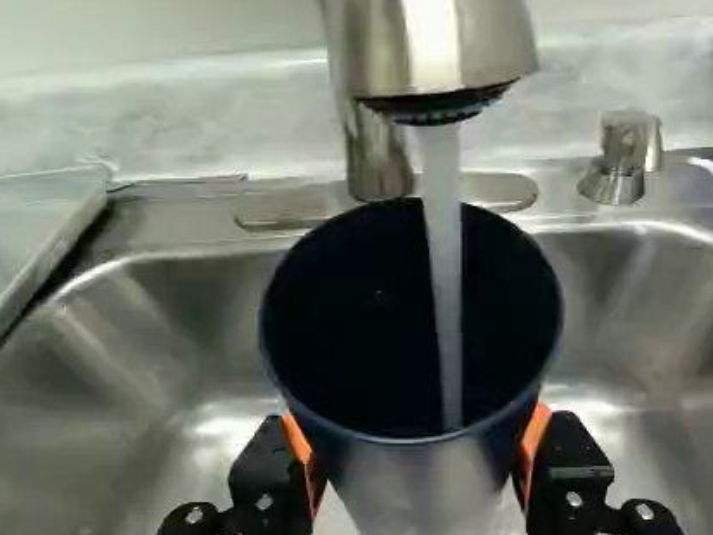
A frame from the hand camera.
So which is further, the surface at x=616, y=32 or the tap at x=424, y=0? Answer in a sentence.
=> When the surface at x=616, y=32 and the tap at x=424, y=0 are compared by camera distance, the farther is the surface at x=616, y=32.
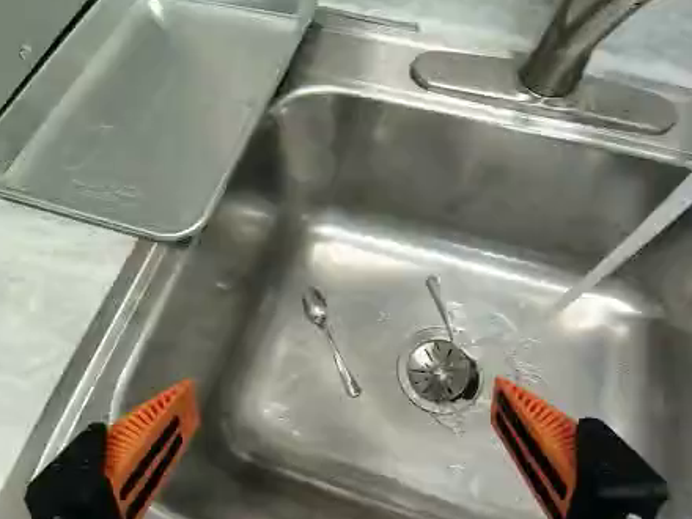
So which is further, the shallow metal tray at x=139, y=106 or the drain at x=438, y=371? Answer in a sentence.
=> When the shallow metal tray at x=139, y=106 and the drain at x=438, y=371 are compared by camera distance, the farther is the drain.
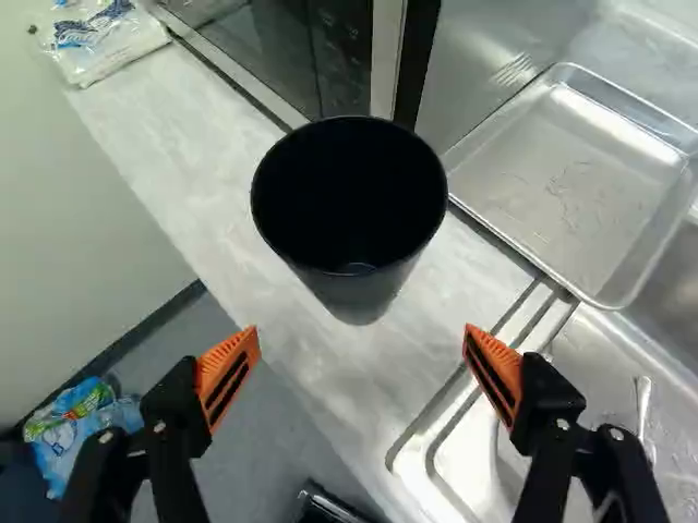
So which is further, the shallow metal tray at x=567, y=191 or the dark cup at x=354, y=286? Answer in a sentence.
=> When the shallow metal tray at x=567, y=191 and the dark cup at x=354, y=286 are compared by camera distance, the farther is the shallow metal tray.
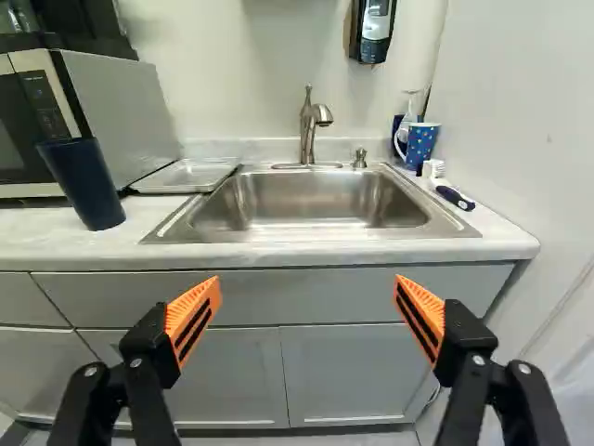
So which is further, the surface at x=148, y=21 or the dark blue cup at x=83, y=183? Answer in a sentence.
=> When the surface at x=148, y=21 and the dark blue cup at x=83, y=183 are compared by camera distance, the farther is the surface at x=148, y=21.
